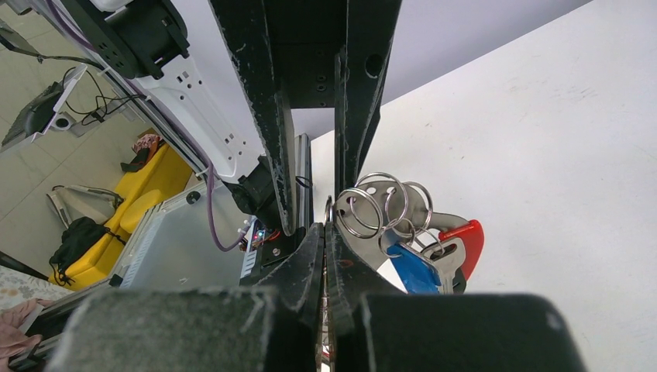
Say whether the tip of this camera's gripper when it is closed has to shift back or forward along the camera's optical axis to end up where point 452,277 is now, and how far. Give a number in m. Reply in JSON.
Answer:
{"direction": "forward", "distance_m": 0.027}

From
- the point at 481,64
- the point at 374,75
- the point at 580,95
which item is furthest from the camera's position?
the point at 481,64

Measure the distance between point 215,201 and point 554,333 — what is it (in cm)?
87.5

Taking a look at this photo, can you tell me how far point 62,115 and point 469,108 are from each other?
93.1 cm

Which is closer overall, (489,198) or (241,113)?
(489,198)

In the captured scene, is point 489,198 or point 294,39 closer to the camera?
point 294,39

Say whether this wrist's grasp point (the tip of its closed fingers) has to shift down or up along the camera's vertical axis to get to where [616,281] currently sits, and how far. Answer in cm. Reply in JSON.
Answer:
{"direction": "down", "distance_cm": 7.0}

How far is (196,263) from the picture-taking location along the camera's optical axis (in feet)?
2.267

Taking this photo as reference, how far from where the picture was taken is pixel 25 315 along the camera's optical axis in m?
0.814

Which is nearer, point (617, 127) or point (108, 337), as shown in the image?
point (108, 337)

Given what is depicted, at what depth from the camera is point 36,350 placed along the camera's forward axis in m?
0.728

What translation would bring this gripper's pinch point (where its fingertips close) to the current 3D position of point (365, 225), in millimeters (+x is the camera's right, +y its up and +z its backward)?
(18, 1, -1)

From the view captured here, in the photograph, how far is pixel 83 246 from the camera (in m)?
2.192

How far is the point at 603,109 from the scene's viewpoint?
463 millimetres

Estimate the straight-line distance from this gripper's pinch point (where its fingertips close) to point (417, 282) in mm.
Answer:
61

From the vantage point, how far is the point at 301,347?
5.2cm

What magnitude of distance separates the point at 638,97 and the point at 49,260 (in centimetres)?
301.0

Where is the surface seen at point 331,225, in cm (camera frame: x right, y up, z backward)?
(0.1, -1.5, -13.6)

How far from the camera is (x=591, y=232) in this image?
1.173 ft

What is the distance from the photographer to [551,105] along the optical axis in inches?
20.45

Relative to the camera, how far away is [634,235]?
33.5 centimetres

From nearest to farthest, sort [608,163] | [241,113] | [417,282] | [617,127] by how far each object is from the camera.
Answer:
[417,282] → [608,163] → [617,127] → [241,113]

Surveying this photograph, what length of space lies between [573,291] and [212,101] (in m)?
0.503

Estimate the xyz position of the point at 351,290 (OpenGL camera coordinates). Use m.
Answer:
(0.005, -0.023, -0.075)

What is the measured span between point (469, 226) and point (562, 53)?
24.19 inches

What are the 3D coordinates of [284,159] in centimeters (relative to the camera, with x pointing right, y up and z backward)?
(-2.0, 1.4, -15.3)

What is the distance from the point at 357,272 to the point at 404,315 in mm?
57
